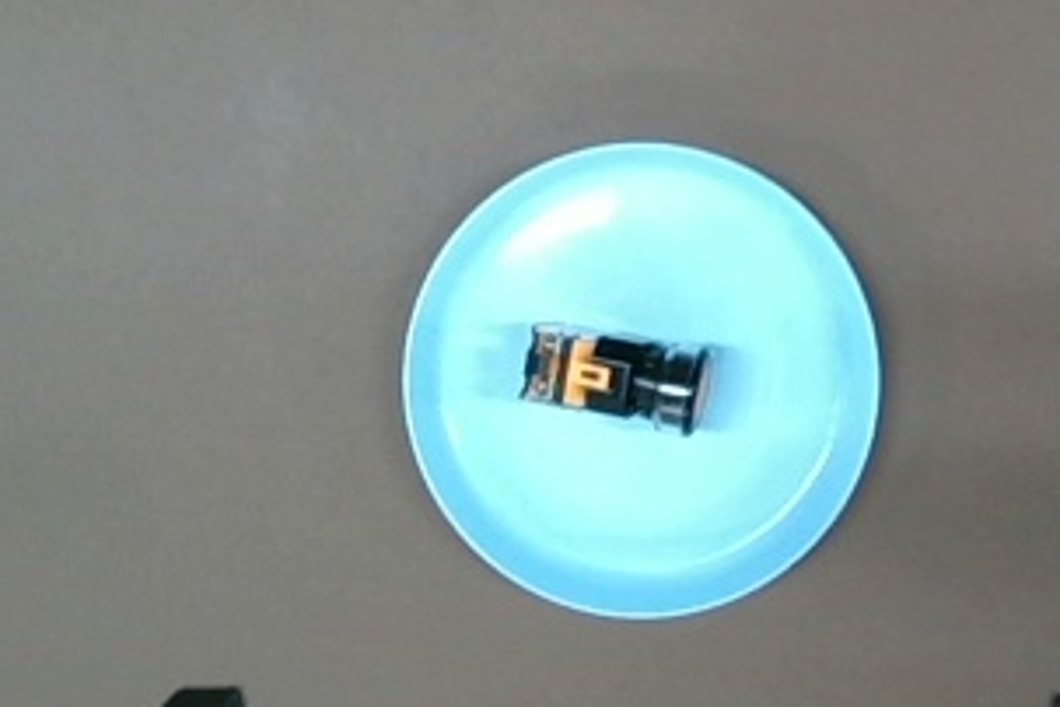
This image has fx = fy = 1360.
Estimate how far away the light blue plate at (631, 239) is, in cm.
53.1
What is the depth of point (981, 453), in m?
0.546
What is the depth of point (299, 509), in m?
0.548
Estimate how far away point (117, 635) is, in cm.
54.8
